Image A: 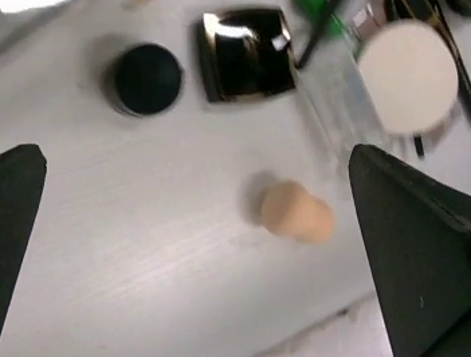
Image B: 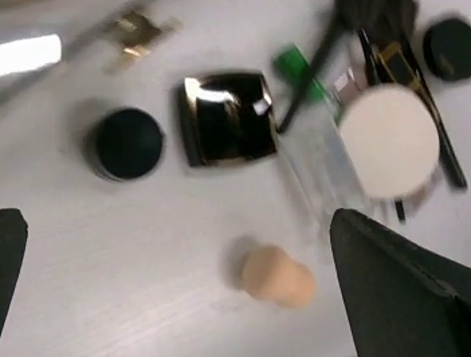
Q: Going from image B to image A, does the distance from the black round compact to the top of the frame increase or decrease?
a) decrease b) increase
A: a) decrease
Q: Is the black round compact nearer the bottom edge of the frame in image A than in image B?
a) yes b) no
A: b) no
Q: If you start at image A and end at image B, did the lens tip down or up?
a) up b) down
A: a) up
